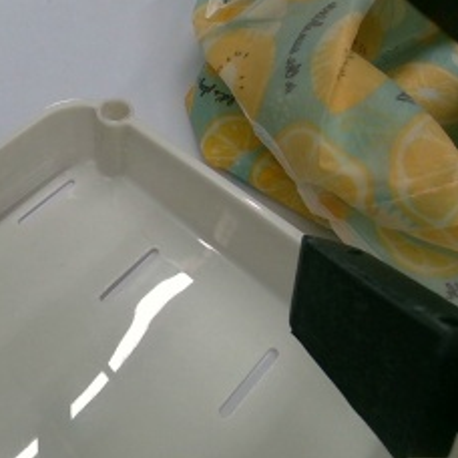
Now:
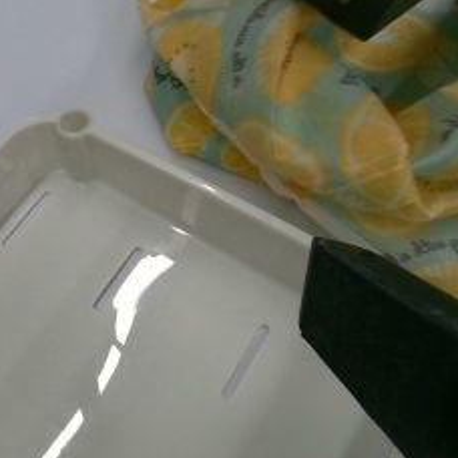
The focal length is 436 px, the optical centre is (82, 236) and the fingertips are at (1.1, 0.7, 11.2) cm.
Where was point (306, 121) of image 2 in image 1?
[356, 133]
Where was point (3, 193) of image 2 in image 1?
[27, 172]
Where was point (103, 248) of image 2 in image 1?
[119, 243]
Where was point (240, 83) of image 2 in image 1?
[292, 89]
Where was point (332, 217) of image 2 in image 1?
[363, 241]
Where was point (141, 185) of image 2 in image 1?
[170, 187]
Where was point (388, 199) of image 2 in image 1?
[438, 218]
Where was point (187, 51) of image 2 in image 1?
[239, 59]
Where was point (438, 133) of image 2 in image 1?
out of view
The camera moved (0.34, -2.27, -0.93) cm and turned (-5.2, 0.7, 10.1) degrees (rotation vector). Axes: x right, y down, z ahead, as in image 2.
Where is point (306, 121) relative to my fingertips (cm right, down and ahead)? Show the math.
Match in image 1: (356, 133)
Lens distortion: small
Without the rotation = (356, 133) rotated by (5.2, -0.7, -10.1) degrees = (331, 44)
Parallax in y = 44 - 121 = -77 px
Pixels from centre = 44 - 236 = -192 px
Depth = (focal length * move down - pixels from centre * move ahead) / parallax = (436 * (-2.27) - (-192) * (-0.93)) / (-77) = (-989.72 - 178.56) / (-77) = -1168.28 / (-77) = 15.2 cm
Right of the camera = (x - centre x) * depth / focal length = (306 - 82) * 15.2 / 436 = 7.8 cm
Down from the camera = (y - centre y) * depth / focal length = (121 - 236) * 15.2 / 436 = -4.0 cm
Offset = (right, down, depth) - fingertips = (7.8, -4.0, 15.2) - (1.1, 0.7, 11.2) = (6.7, -4.7, 4.0) cm
Between the fingers? no
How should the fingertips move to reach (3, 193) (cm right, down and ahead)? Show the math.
Match in image 1: (27, 172)
Lens distortion: small
Without the rotation = (27, 172) rotated by (5.2, -0.7, -10.1) degrees = (7, 142)
Parallax in y = 142 - 193 = -51 px
Pixels from centre = 142 - 236 = -94 px
Depth = (focal length * move down - pixels from centre * move ahead) / parallax = (436 * (-2.27) - (-94) * (-0.93)) / (-51) = (-989.72 - 87.42) / (-51) = -1077.14 / (-51) = 21.1 cm
Right of the camera = (x - centre x) * depth / focal length = (3 - 82) * 21.1 / 436 = -3.8 cm
Down from the camera = (y - centre y) * depth / focal length = (193 - 236) * 21.1 / 436 = -2.1 cm
Offset = (right, down, depth) - fingertips = (-3.8, -2.1, 21.1) - (1.1, 0.7, 11.2) = (-4.9, -2.8, 9.9) cm
Between the fingers? no
